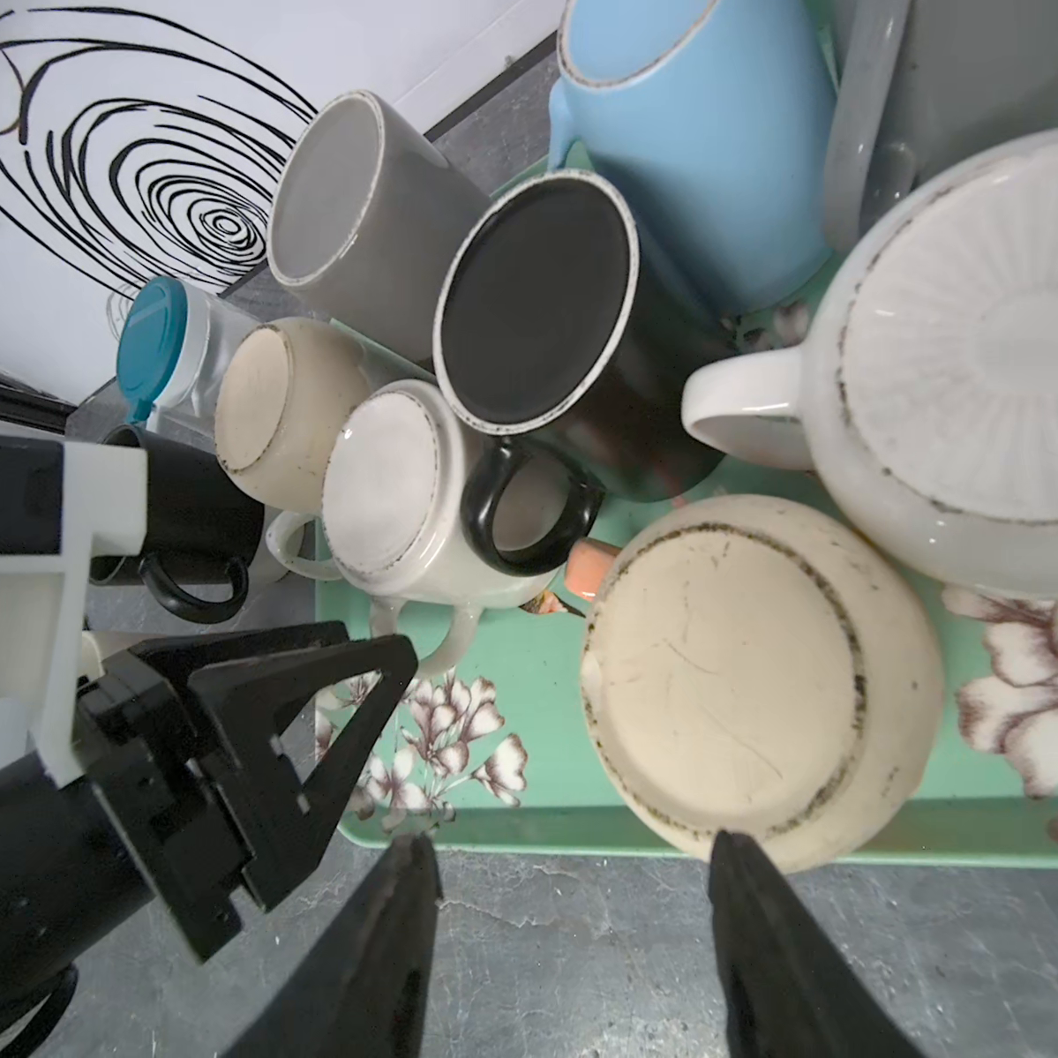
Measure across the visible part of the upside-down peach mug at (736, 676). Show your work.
Real size ≈ 8.2 cm
Opposite edges: (581, 651), (943, 711)
Size in pixels = √((943 - 581)² + (711 - 651)²) = 367 px
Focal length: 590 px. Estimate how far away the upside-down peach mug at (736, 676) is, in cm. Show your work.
Depth = focal length × real size / size in pixels = 590 × 8.2 / 367 = 13.2 cm
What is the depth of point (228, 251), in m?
0.537
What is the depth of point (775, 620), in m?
0.129
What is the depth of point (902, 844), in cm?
17.8
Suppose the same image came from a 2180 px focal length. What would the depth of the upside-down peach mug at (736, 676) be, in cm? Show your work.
Depth = focal length × real size / size in pixels = 2180 × 8.2 / 367 = 48.7 cm
